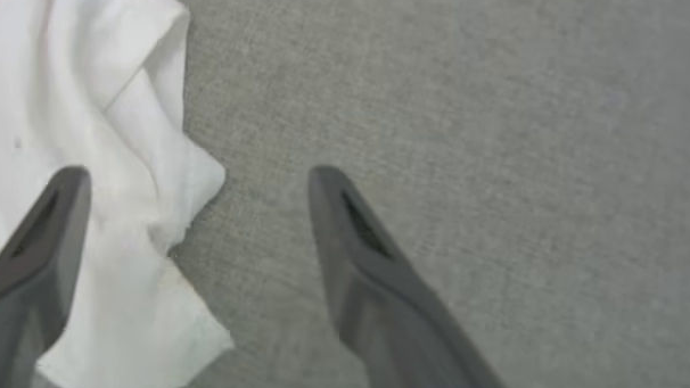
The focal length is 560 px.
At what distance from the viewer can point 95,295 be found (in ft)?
0.45

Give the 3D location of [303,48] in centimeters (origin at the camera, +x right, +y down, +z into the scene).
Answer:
(-1.3, -4.7, 17.9)

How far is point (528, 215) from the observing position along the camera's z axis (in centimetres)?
19.2

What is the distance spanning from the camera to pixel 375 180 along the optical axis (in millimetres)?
178

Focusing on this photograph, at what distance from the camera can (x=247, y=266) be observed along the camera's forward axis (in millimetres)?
163

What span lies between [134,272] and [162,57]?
6.5cm

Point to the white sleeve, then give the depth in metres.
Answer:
(56, 124), 0.136 metres

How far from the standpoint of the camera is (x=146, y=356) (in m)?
0.15

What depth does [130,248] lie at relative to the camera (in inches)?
5.43

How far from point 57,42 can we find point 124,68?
2.0 cm

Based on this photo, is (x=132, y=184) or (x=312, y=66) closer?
(x=132, y=184)

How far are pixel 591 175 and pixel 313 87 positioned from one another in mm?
93

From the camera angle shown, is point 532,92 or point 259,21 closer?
point 259,21

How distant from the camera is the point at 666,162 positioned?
0.694 ft

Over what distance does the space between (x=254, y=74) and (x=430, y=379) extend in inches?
4.71

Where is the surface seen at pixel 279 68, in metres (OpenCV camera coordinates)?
(-0.020, -0.040, 0.175)

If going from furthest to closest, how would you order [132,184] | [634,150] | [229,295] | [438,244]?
[634,150] → [438,244] → [229,295] → [132,184]

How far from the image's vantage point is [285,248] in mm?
167
